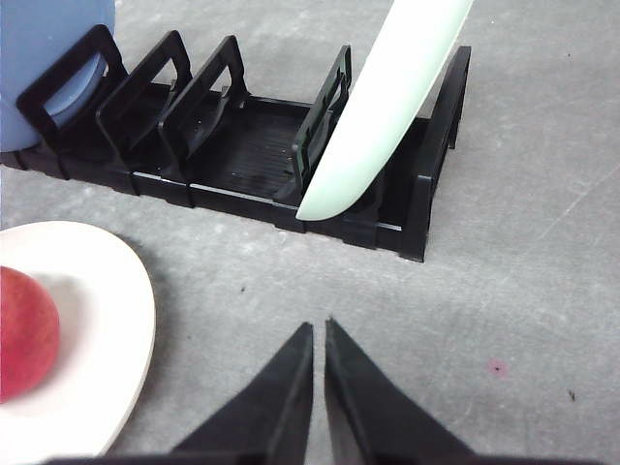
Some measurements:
### Check if the spot at pixel (491, 381) is closer to camera than the spot at pixel (479, 130).
(A) No
(B) Yes
B

### What's the distance to the spot at pixel (47, 194) from the camera position?
(A) 16.5 cm
(B) 36.4 cm
(C) 24.5 cm
(D) 11.1 cm
B

### Does the camera see the spot at pixel (560, 410) at a greater distance than the spot at pixel (19, 218)?
(A) Yes
(B) No
B

### Which is at a greater distance from the camera, the spot at pixel (563, 183) or the spot at pixel (500, 110)?
(A) the spot at pixel (563, 183)
(B) the spot at pixel (500, 110)
B

### Can you estimate how far the spot at pixel (479, 130) is from the spot at pixel (500, 110)?
(A) 5.2 cm
(B) 2.8 cm
B

### In the actual world, the spot at pixel (19, 218) is how far from the spot at pixel (47, 194)?
(A) 2.8 cm
(B) 1.4 cm
A

